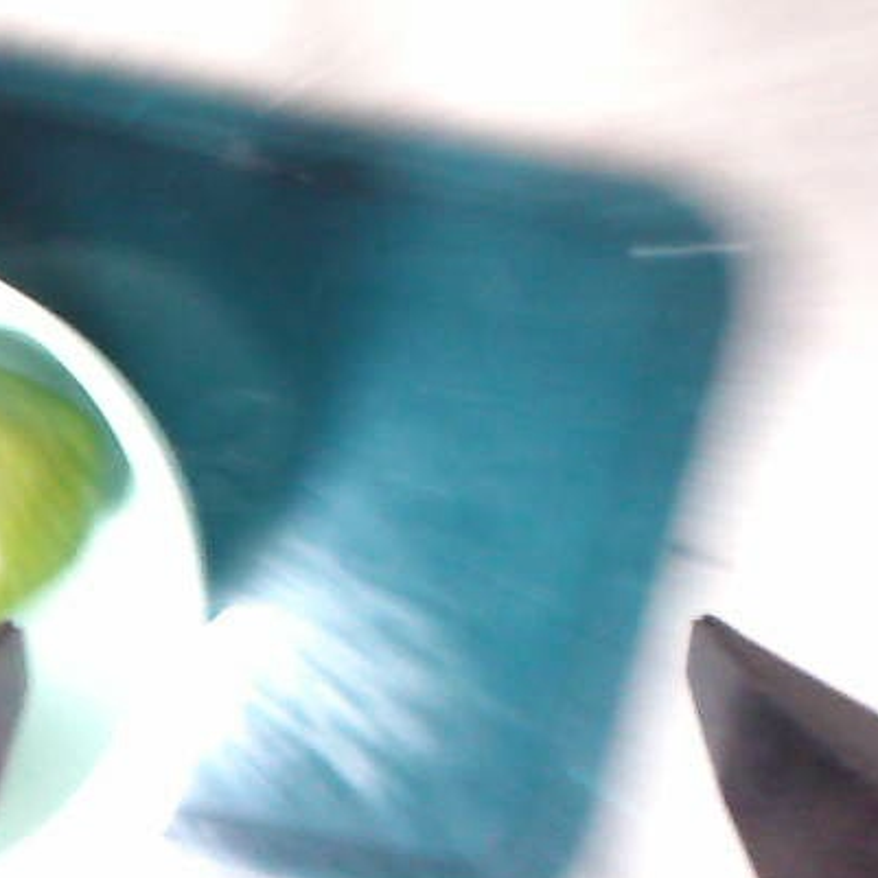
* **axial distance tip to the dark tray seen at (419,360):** 3 in
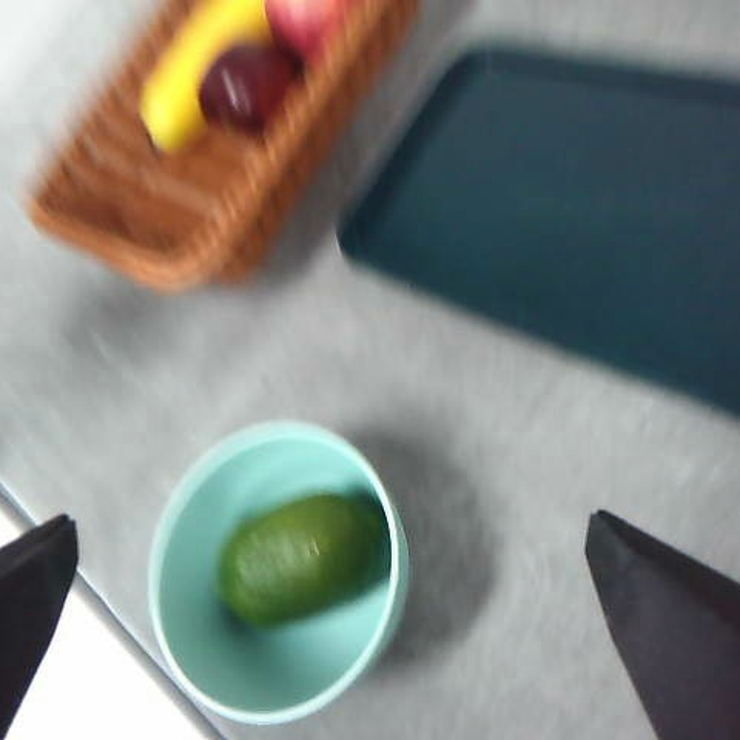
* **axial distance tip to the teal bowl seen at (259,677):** 5 in
